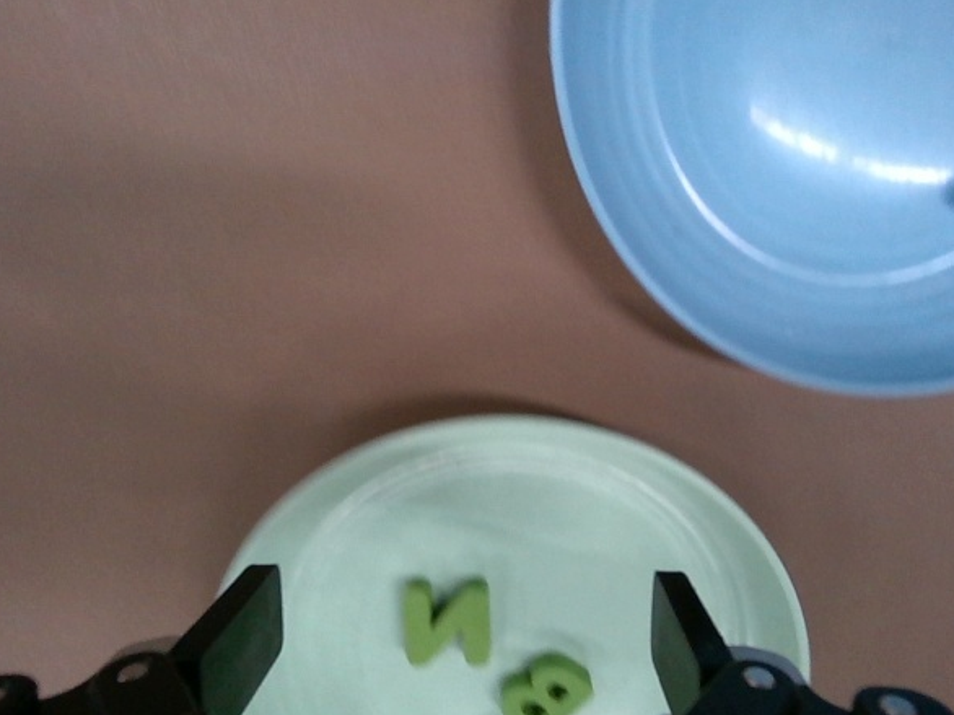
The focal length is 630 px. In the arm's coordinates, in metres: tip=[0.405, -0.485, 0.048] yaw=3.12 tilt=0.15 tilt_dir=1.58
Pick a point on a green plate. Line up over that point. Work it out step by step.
Green plate: at (520, 502)
Going straight down, the gripper lands at: (476, 512)
Offset right in the picture ~ 0.014 m
Offset up in the picture ~ 0.003 m
Picture right, in the arm's axes = (cos(yaw), sin(yaw)) = (cos(3.12), sin(3.12)) = (-1.000, 0.022)
Picture up, in the arm's axes = (-sin(yaw), cos(yaw)) = (-0.022, -1.000)
Move = offset right * picture right + offset up * picture up = 0.014 * (-1.000, 0.022) + 0.003 * (-0.022, -1.000) = (-0.014, -0.003) m
Target = tip + move = (0.405, -0.485) + (-0.014, -0.003) = (0.391, -0.488) m
Length of the move = sqrt((-0.014)**2 + (-0.003)**2) = 0.014 m
Lined up before the move (within 0.02 m)? 0.014 < 0.02, so yes
